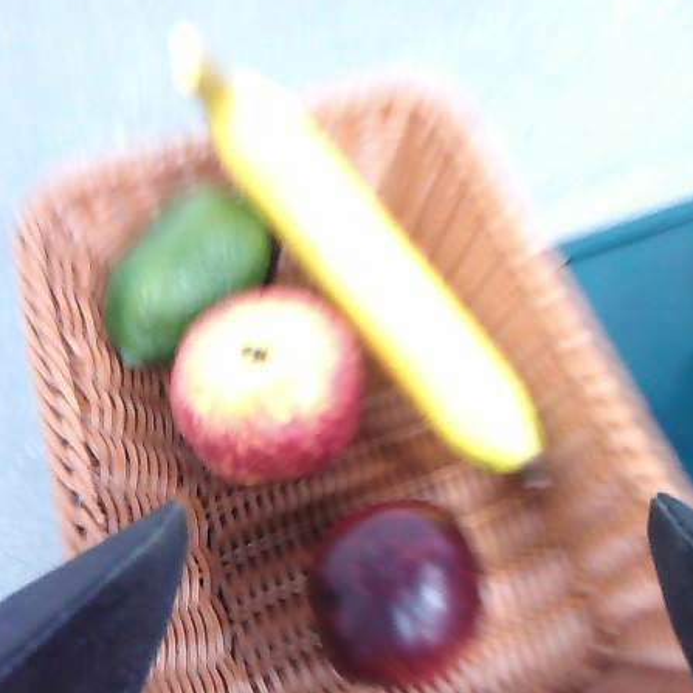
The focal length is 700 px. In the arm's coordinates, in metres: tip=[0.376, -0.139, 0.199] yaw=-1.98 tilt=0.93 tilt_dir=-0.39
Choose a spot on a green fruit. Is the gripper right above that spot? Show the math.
Green fruit: at (208, 247)
Spot straight below the gripper: (437, 646)
Gap right in the image ~ -0.090 m
Gap up in the image ~ 0.150 m
Image right, in the arm's axes = (cos(yaw), sin(yaw)) = (cos(-1.98), sin(-1.98)) = (-0.398, -0.917)
Image up, in the arm's axes = (-sin(yaw), cos(yaw)) = (0.917, -0.398)
Move = gap right * image right + gap up * image up = -0.090 * (-0.398, -0.917) + 0.150 * (0.917, -0.398) = (0.173, 0.023) m
Goal = tip + move = (0.376, -0.139) + (0.173, 0.023) = (0.549, -0.116) m
Length of the move = sqrt(0.173**2 + 0.023**2) = 0.175 m
Lined up (within 0.02 m)? 0.175 >= 0.02, so no
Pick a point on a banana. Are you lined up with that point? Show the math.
Banana: at (276, 154)
Spot straight below the gripper: (437, 646)
Gap right in the image ~ -0.060 m
Gap up in the image ~ 0.177 m
Image right, in the arm's axes = (cos(yaw), sin(yaw)) = (cos(-1.98), sin(-1.98)) = (-0.398, -0.917)
Image up, in the arm's axes = (-sin(yaw), cos(yaw)) = (0.917, -0.398)
Move = gap right * image right + gap up * image up = -0.060 * (-0.398, -0.917) + 0.177 * (0.917, -0.398) = (0.186, -0.015) m
Goal = tip + move = (0.376, -0.139) + (0.186, -0.015) = (0.562, -0.154) m
Length of the move = sqrt(0.186**2 + (-0.015)**2) = 0.187 m
Lined up (within 0.02 m)? 0.187 >= 0.02, so no
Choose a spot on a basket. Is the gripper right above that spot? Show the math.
Basket: at (575, 641)
Spot straight below the gripper: (437, 646)
Gap right in the image ~ 0.053 m
Gap up in the image ~ 0.011 m
Image right, in the arm's axes = (cos(yaw), sin(yaw)) = (cos(-1.98), sin(-1.98)) = (-0.398, -0.917)
Image up, in the arm's axes = (-sin(yaw), cos(yaw)) = (0.917, -0.398)
Move = gap right * image right + gap up * image up = 0.053 * (-0.398, -0.917) + 0.011 * (0.917, -0.398) = (-0.011, -0.053) m
Goal = tip + move = (0.376, -0.139) + (-0.011, -0.053) = (0.365, -0.192) m
Length of the move = sqrt((-0.011)**2 + (-0.053)**2) = 0.054 m
Lined up (within 0.02 m)? 0.054 >= 0.02, so no
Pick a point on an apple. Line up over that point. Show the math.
Apple: at (270, 366)
Spot straight below the gripper: (437, 646)
Gap right in the image ~ -0.056 m
Gap up in the image ~ 0.087 m
Image right, in the arm's axes = (cos(yaw), sin(yaw)) = (cos(-1.98), sin(-1.98)) = (-0.398, -0.917)
Image up, in the arm's axes = (-sin(yaw), cos(yaw)) = (0.917, -0.398)
Move = gap right * image right + gap up * image up = -0.056 * (-0.398, -0.917) + 0.087 * (0.917, -0.398) = (0.102, 0.017) m
Goal = tip + move = (0.376, -0.139) + (0.102, 0.017) = (0.478, -0.122) m
Length of the move = sqrt(0.102**2 + 0.017**2) = 0.103 m
Lined up already (within 0.02 m)? 0.103 >= 0.02, so no
